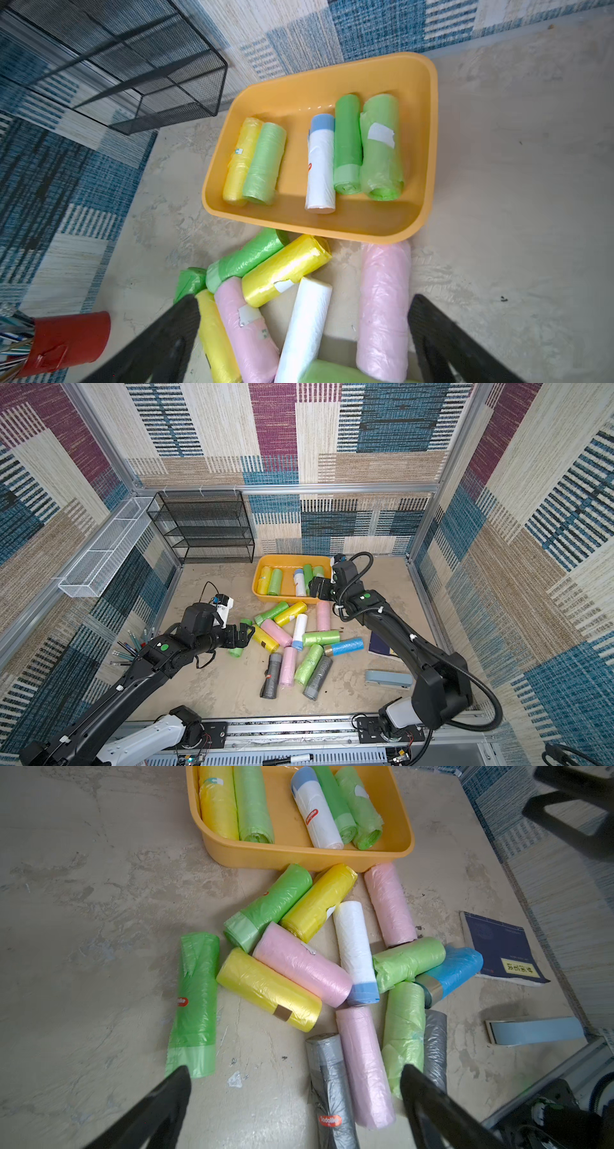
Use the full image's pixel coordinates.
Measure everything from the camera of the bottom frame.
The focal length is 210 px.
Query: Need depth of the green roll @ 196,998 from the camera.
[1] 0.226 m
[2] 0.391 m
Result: [1]
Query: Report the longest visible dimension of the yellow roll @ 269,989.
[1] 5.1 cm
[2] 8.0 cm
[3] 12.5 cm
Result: [3]
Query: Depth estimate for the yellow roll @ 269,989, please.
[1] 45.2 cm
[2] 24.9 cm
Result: [2]
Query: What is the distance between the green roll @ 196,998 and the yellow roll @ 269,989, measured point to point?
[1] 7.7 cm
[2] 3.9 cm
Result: [1]
